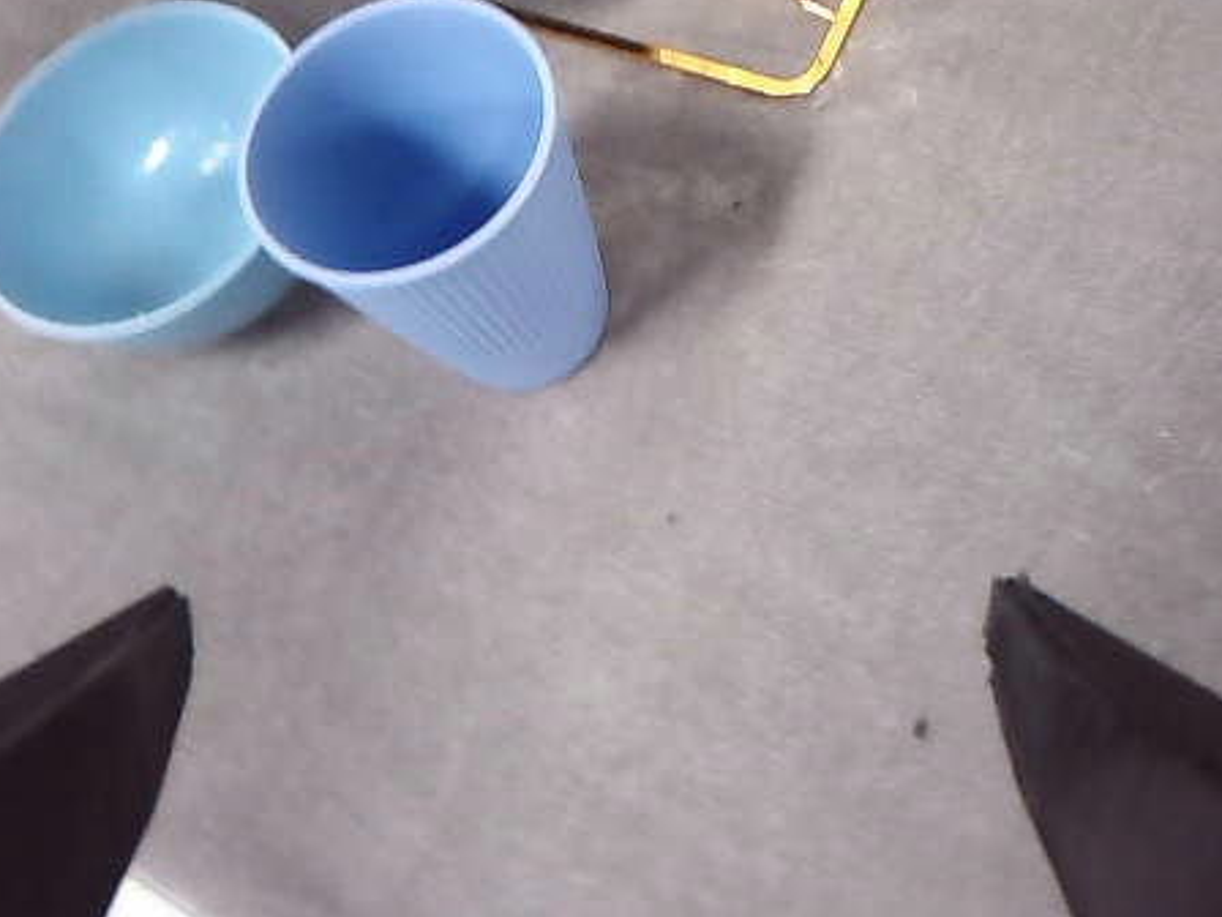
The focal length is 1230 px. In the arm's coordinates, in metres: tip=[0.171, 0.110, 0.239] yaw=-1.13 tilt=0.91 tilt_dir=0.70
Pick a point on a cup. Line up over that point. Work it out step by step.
Cup: pixel (407, 162)
Going straight down, the gripper lands at: (856, 850)
Error right in the image: about -0.102 m
Error up in the image: about 0.175 m
Image right, in the arm's axes = (cos(yaw), sin(yaw)) = (cos(-1.13), sin(-1.13)) = (0.427, -0.904)
Image up, in the arm's axes = (-sin(yaw), cos(yaw)) = (0.904, 0.427)
Move = error right * image right + error up * image up = -0.102 * (0.427, -0.904) + 0.175 * (0.904, 0.427) = (0.115, 0.167) m
Goal = tip + move = (0.171, 0.110) + (0.115, 0.167) = (0.286, 0.277) m
Length of the move = sqrt(0.115^2 + 0.167^2) = 0.203 m
Already lined up (within 0.02 m)? 0.203 >= 0.02, so no
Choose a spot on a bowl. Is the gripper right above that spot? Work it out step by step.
Bowl: pixel (110, 236)
Going straight down, the gripper lands at: (856, 850)
Error right in the image: about -0.233 m
Error up in the image: about 0.196 m
Image right, in the arm's axes = (cos(yaw), sin(yaw)) = (cos(-1.13), sin(-1.13)) = (0.427, -0.904)
Image up, in the arm's axes = (-sin(yaw), cos(yaw)) = (0.904, 0.427)
Move = error right * image right + error up * image up = -0.233 * (0.427, -0.904) + 0.196 * (0.904, 0.427) = (0.078, 0.294) m
Goal = tip + move = (0.171, 0.110) + (0.078, 0.294) = (0.249, 0.404) m
Length of the move = sqrt(0.078^2 + 0.294^2) = 0.304 m
Lined up (within 0.02 m)? 0.304 >= 0.02, so no
